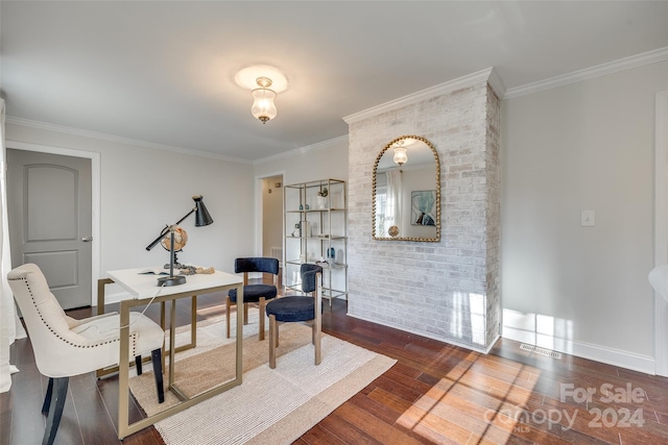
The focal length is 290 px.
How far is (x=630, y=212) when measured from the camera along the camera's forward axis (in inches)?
87.8

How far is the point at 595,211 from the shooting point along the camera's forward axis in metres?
2.37

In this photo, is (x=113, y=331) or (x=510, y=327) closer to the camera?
(x=113, y=331)

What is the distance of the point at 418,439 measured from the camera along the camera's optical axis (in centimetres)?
153

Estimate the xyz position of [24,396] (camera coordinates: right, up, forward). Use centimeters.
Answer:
(-206, -116, 190)

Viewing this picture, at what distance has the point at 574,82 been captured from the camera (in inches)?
96.0

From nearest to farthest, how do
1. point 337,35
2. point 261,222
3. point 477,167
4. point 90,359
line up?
point 90,359
point 337,35
point 477,167
point 261,222

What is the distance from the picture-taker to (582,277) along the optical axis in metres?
2.42

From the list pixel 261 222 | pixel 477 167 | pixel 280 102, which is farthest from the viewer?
pixel 261 222

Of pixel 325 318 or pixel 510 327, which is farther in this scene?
pixel 325 318

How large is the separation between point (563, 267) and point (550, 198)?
612 mm

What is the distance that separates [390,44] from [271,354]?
248cm

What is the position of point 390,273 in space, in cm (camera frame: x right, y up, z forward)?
(62, -56, 311)

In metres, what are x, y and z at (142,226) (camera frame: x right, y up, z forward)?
(-2.92, -0.06, 4.37)

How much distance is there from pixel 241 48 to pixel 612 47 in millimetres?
2691

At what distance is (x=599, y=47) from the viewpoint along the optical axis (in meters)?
2.09

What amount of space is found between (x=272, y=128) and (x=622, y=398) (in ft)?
13.7

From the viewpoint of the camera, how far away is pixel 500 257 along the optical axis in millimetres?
2811

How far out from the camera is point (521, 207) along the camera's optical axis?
2.71 metres

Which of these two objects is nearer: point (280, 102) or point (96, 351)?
point (96, 351)

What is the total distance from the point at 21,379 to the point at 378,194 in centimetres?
335

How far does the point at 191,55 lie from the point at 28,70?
56.5 inches

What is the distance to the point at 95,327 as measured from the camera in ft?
5.88
